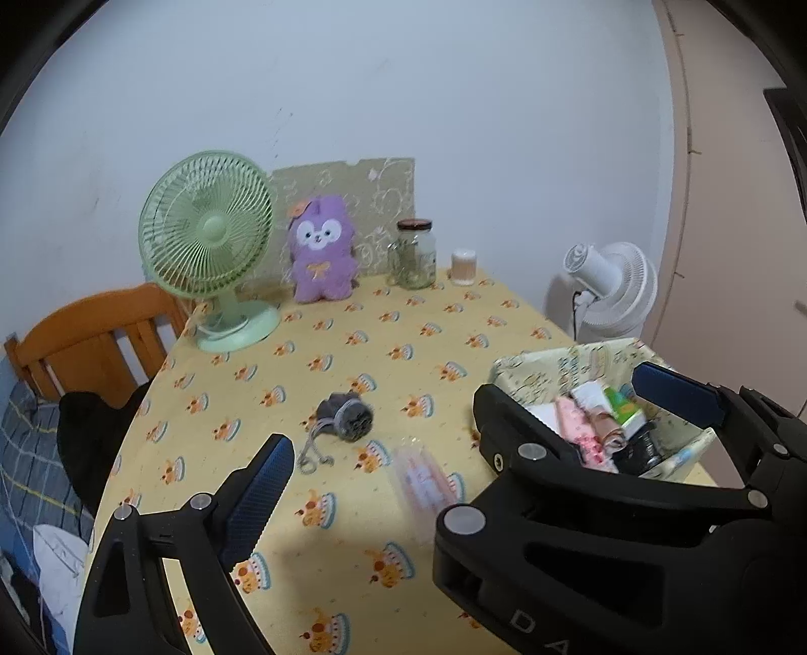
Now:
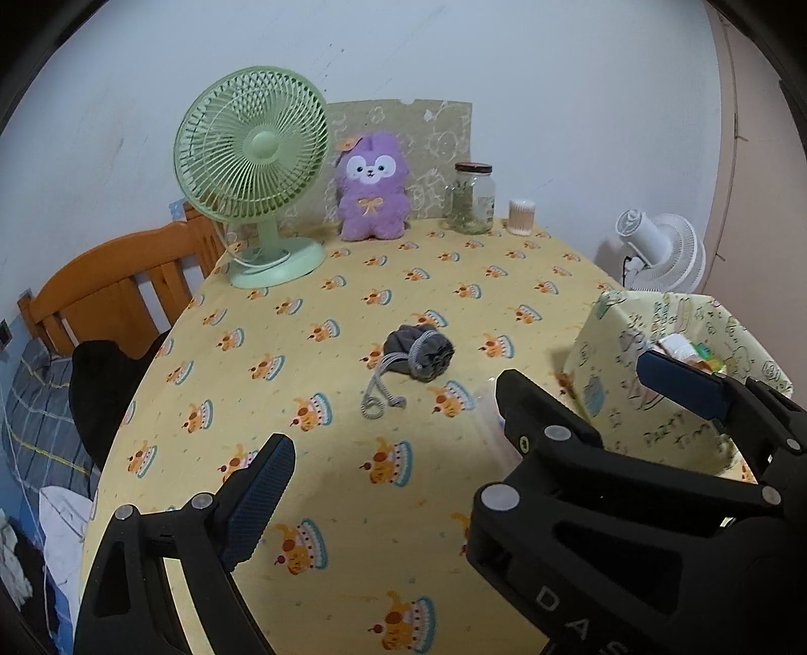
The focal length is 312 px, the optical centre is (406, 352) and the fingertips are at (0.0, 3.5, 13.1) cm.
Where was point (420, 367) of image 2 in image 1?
[344, 430]
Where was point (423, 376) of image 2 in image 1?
[348, 437]
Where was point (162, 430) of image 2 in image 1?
[145, 481]
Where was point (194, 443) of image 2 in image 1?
[171, 492]
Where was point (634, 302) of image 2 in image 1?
[532, 363]
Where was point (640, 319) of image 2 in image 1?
[543, 376]
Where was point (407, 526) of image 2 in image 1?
[329, 559]
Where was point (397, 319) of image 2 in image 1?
[334, 384]
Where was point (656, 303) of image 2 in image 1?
[561, 359]
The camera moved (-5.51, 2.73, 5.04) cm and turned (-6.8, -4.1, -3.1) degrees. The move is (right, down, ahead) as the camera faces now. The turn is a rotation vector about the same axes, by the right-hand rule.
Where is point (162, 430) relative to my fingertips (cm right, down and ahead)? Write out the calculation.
In image 1: (145, 481)
Lens distortion: too large to triangulate
Estimated depth: about 22.4 cm
Right of the camera: about -23.5 cm
Down from the camera: about 7.5 cm
From the fingertips = (right, down, depth) - fingertips = (-23.5, 7.5, 22.4) - (0.0, 3.5, 13.1) = (-23.5, 4.0, 9.3) cm
Between the fingers? no
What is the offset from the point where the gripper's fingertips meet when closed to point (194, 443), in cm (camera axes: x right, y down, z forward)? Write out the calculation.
In image 1: (171, 492)
Lens distortion: too large to triangulate
Estimated depth: about 21.7 cm
Right of the camera: about -18.6 cm
Down from the camera: about 7.9 cm
From the fingertips = (right, down, depth) - fingertips = (-18.6, 7.9, 21.7) - (0.0, 3.5, 13.1) = (-18.6, 4.4, 8.6) cm
Between the fingers? no
